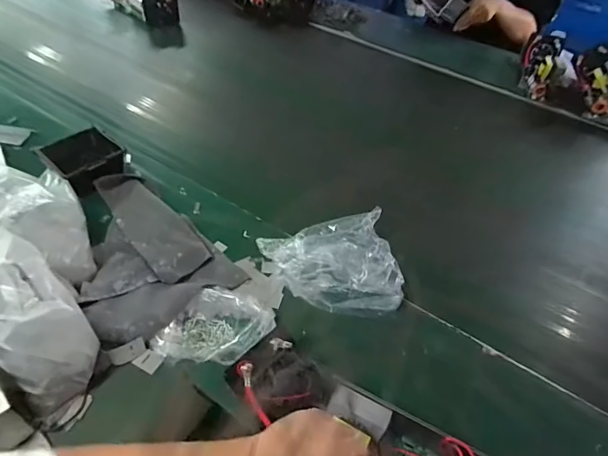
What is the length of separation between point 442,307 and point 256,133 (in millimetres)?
901

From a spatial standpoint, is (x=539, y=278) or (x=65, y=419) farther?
(x=539, y=278)

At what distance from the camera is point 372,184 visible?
1.45 meters

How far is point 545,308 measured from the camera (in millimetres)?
1286

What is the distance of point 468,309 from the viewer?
4.772ft

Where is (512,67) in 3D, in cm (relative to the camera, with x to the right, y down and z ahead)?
(64.2, -49.4, 131.4)

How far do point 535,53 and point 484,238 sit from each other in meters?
0.58

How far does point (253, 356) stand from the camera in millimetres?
522

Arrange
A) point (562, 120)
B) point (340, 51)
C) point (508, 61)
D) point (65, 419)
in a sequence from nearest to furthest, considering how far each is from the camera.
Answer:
point (65, 419) < point (562, 120) < point (508, 61) < point (340, 51)

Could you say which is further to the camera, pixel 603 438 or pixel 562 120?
pixel 562 120

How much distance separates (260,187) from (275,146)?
0.16 metres

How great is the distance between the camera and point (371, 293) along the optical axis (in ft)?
2.13

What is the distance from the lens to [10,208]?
23.52 inches

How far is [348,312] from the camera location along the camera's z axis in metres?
0.64

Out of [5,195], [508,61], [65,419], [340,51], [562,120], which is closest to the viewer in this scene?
[65,419]

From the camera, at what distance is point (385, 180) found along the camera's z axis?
143.2 cm

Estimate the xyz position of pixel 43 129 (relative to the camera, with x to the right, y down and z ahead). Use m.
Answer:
(-0.566, -0.214, 0.928)

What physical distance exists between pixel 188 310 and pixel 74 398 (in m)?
0.17

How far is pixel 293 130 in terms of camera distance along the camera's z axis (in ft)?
4.99

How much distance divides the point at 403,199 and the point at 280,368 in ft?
3.27

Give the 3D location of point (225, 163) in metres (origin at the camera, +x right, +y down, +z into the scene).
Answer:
(-0.286, -0.233, 1.549)

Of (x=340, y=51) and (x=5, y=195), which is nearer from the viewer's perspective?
(x=5, y=195)

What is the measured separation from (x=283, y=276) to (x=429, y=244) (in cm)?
84.5
